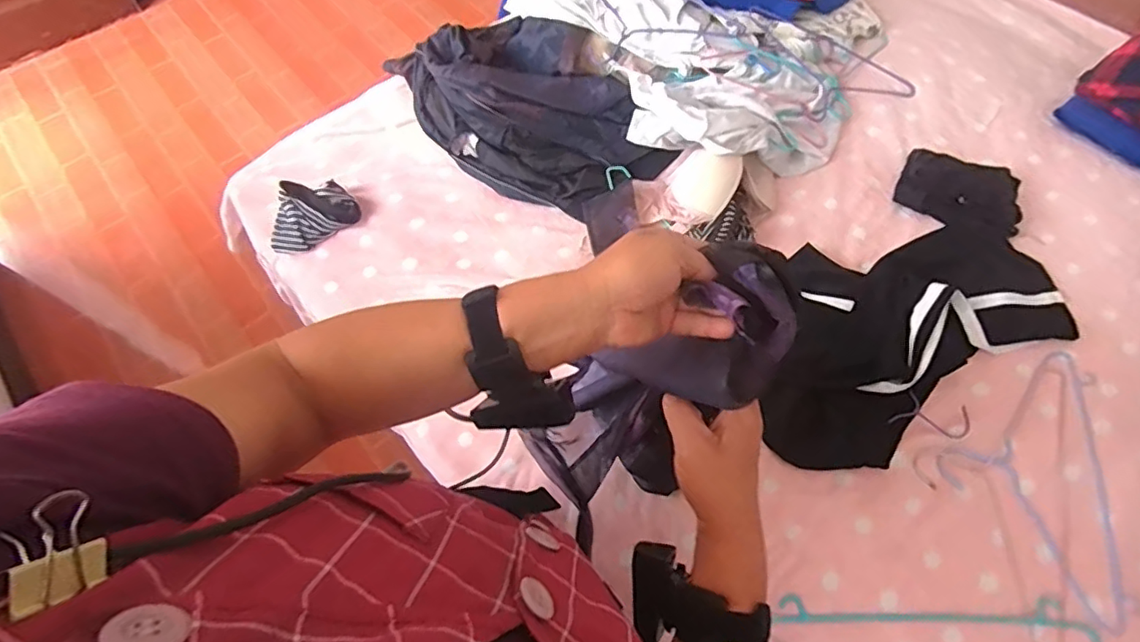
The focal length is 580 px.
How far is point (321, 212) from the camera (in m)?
1.01
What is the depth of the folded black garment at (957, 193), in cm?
104.7
